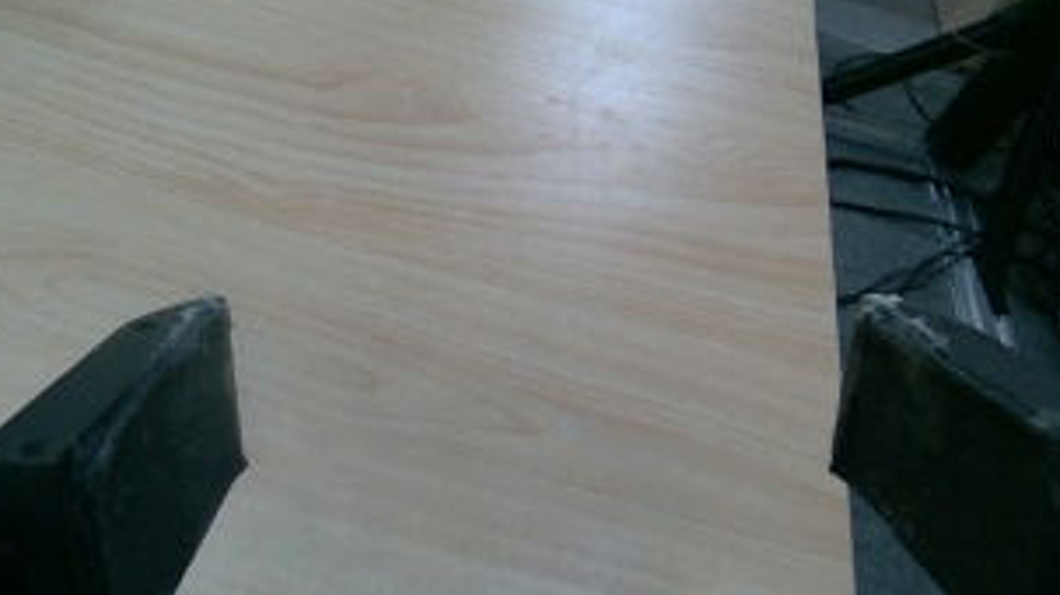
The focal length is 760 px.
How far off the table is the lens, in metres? 0.205
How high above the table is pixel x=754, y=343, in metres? 0.000
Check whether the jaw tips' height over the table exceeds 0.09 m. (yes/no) yes
